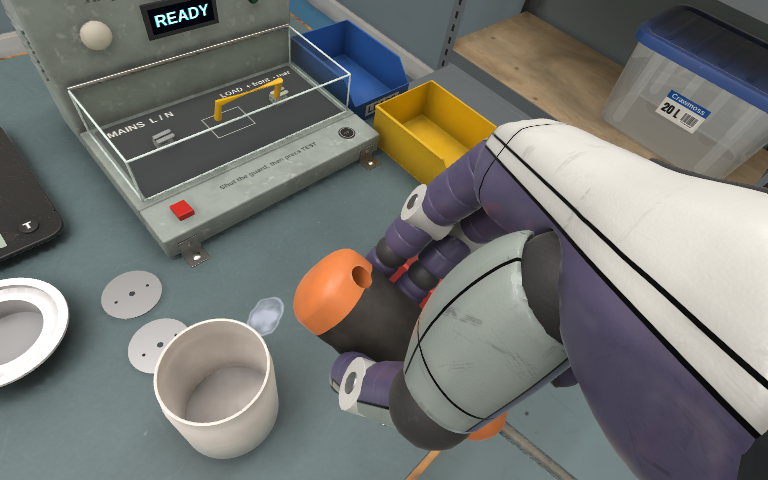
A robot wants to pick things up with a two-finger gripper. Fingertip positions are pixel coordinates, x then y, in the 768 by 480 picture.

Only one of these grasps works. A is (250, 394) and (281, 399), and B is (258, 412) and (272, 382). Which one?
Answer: A

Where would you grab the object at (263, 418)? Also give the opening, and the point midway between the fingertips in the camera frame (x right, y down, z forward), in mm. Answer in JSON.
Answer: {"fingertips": [[150, 419], [187, 400]], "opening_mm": 28, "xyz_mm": [-164, 129, 335]}

